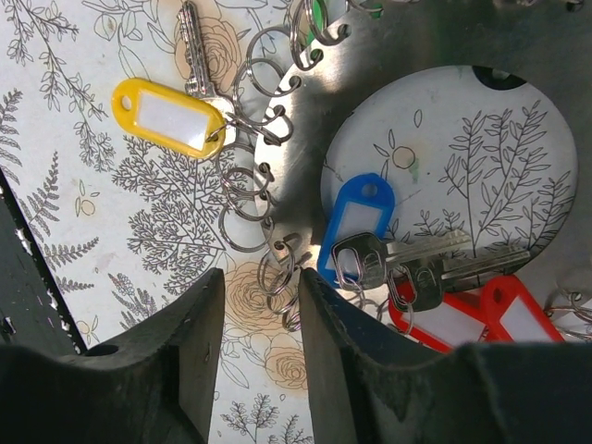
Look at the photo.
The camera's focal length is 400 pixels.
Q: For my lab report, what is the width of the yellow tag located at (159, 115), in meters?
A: Somewhere near 0.022 m.
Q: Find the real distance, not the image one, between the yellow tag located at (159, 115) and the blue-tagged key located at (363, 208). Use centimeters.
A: It comes to 8.8 cm.
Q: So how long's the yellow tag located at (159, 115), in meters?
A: Roughly 0.049 m at its longest.
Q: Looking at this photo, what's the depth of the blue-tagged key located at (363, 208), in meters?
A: Depth: 0.156 m.
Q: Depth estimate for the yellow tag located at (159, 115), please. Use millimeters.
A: Approximately 157 mm.
